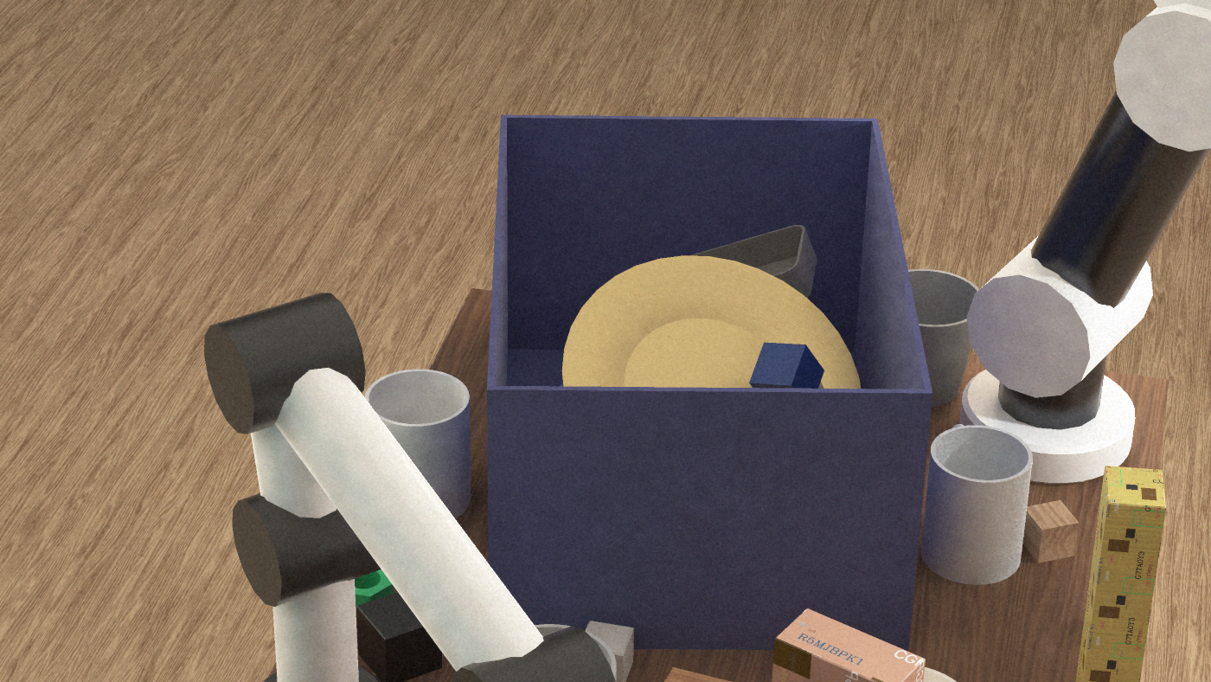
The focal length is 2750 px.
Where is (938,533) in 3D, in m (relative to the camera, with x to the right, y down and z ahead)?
(0.246, 0.142, 2.027)

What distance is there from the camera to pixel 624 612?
194.7 cm

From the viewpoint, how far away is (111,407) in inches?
130.24

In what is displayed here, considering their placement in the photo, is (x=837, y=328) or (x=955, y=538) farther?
(x=837, y=328)

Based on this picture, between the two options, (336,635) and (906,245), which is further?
(906,245)

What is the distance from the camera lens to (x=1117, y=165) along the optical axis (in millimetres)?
2003

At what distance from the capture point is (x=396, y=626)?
1.911 m

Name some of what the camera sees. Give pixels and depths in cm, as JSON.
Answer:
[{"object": "cube", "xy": [394, 640], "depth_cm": 190.5}]

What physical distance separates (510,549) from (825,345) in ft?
1.021

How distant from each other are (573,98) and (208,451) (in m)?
1.014

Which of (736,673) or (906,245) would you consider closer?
(736,673)

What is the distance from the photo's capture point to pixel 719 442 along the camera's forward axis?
1.870 metres

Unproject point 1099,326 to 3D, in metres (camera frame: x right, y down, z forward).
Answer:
(0.374, -0.011, 2.078)

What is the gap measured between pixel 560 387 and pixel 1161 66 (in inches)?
18.72

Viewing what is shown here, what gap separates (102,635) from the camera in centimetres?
293.5

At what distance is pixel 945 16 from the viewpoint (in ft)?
14.024

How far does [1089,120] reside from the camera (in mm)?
3982

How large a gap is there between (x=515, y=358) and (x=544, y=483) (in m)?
0.406
